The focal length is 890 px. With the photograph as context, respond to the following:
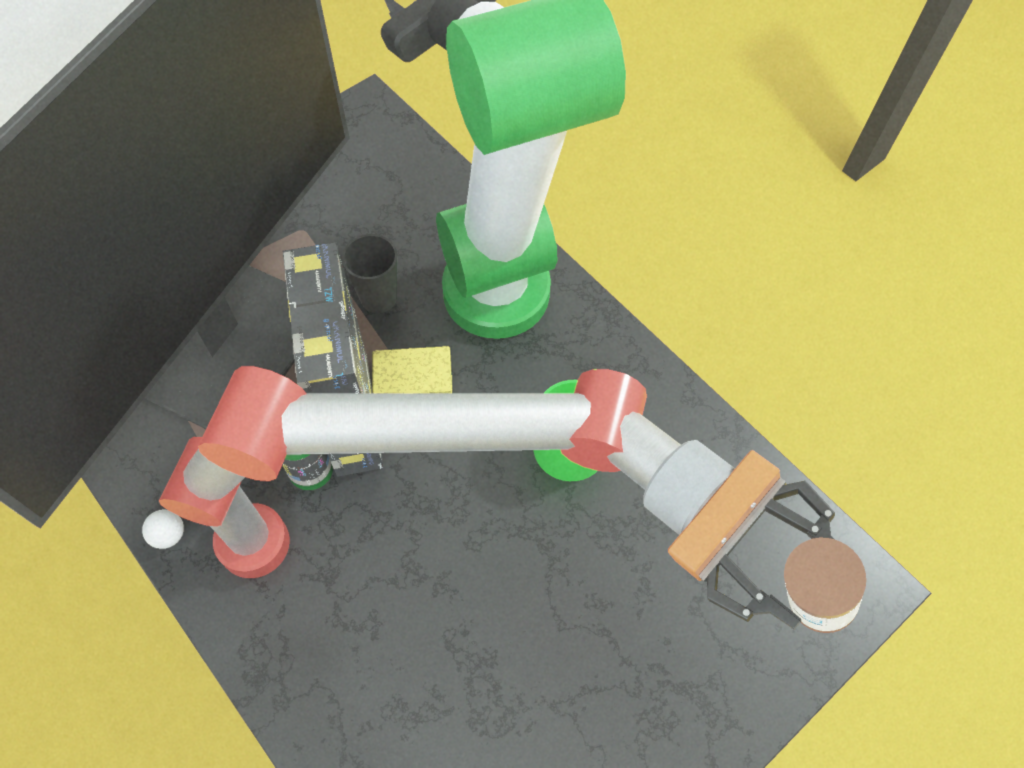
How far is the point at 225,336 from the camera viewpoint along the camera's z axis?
111.1cm

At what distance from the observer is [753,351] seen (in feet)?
7.174

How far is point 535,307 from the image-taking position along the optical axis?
1.115 m

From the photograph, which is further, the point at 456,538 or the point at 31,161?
the point at 456,538

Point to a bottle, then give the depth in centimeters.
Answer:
(824, 584), 56.6 centimeters

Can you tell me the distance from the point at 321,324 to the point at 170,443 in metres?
0.324

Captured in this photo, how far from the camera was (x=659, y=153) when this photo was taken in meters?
2.483

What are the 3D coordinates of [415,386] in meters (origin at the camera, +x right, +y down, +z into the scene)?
(-0.116, 0.003, 1.071)

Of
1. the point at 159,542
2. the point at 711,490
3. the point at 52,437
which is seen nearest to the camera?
the point at 711,490

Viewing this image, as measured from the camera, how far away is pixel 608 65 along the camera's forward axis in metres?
0.691

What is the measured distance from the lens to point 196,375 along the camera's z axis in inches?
42.98

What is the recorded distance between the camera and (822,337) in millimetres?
2208

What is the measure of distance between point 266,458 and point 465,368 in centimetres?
50.3

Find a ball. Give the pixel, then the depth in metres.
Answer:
[162,529], 0.969 metres

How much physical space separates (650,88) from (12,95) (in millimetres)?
1853

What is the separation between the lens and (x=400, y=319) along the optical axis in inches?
45.11

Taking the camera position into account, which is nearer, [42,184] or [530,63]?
[530,63]

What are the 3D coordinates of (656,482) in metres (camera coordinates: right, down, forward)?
(0.109, 0.075, 0.671)

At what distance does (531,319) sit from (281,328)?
0.317m
